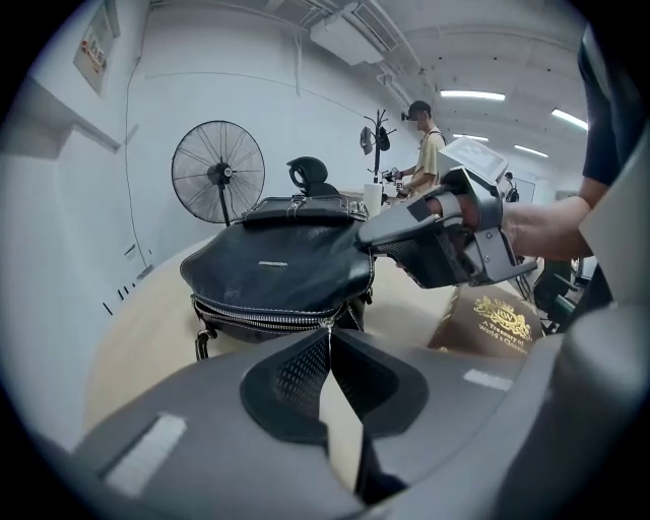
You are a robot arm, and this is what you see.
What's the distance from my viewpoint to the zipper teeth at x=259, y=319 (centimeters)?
12
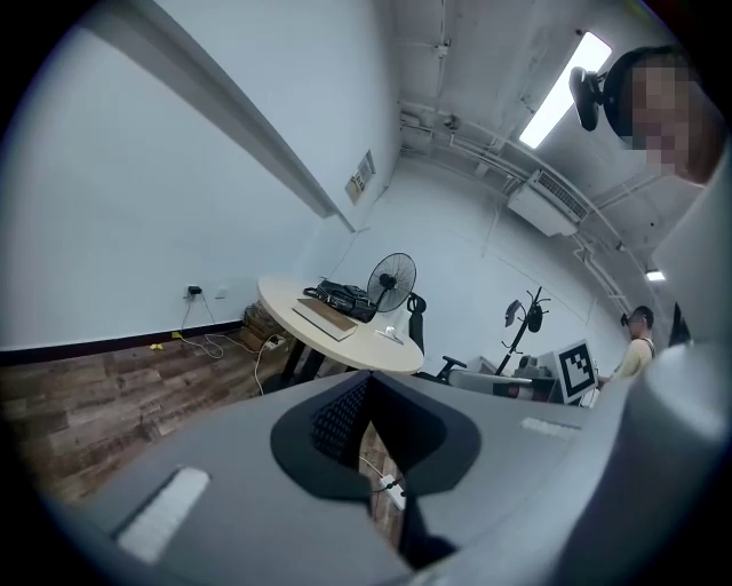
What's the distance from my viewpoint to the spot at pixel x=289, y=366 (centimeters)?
112
